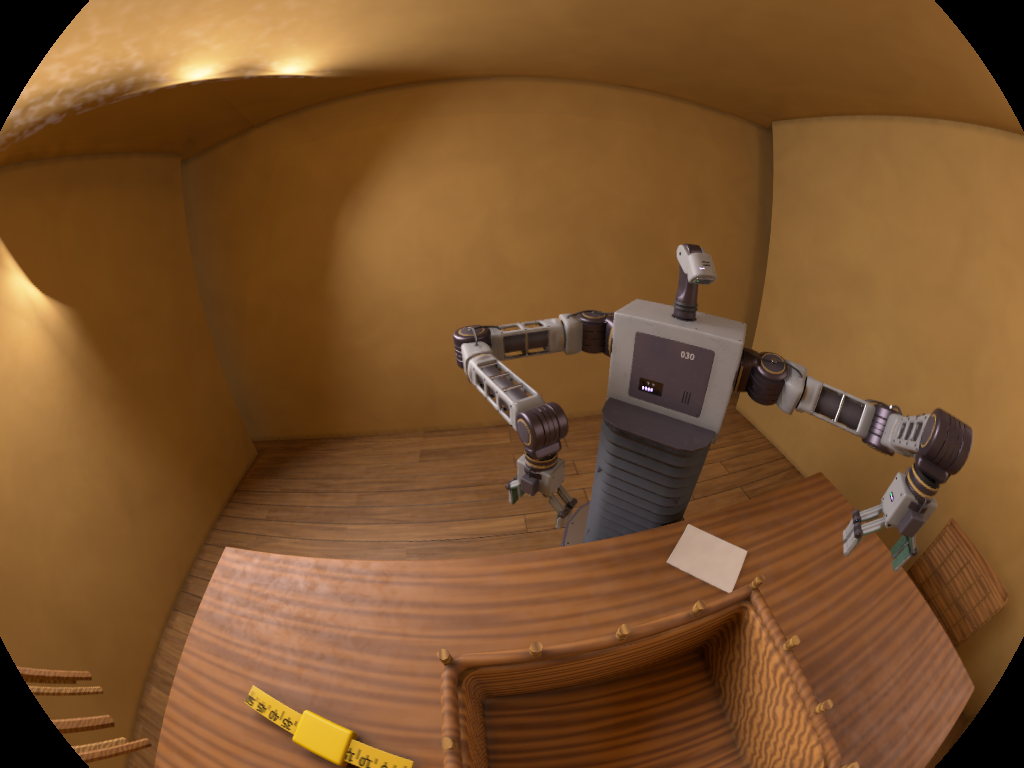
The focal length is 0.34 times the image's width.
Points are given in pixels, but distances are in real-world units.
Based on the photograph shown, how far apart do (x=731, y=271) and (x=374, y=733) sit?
299.8 centimetres

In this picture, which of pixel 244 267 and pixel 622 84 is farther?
pixel 244 267

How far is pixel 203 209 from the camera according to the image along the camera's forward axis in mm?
1469

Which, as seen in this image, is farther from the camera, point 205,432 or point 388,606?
point 205,432

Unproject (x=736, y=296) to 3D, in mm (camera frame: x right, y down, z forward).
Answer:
(1760, -686, 2241)

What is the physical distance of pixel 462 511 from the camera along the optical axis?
1809 mm

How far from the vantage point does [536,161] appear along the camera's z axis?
1709 mm

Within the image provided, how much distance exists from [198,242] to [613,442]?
282.9cm

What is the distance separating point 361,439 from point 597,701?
7.845 ft

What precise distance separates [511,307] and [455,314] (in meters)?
0.354

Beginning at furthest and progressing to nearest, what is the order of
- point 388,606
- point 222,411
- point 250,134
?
point 222,411 → point 250,134 → point 388,606

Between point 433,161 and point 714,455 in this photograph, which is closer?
point 433,161

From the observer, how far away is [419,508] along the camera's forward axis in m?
1.827

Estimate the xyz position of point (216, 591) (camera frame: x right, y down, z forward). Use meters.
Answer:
(-0.761, 0.535, 0.535)

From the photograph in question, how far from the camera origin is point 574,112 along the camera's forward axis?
1570mm

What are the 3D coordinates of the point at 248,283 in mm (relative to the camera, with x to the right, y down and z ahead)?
(-1792, -683, 1791)

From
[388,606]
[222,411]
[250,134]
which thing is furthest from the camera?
[222,411]

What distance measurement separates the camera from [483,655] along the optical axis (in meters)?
0.341

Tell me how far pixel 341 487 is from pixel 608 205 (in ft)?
8.025

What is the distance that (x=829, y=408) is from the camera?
560mm

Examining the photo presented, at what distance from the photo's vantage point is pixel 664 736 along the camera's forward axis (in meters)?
0.314

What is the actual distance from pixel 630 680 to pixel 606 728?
0.104 metres

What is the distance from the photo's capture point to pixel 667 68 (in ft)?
3.677
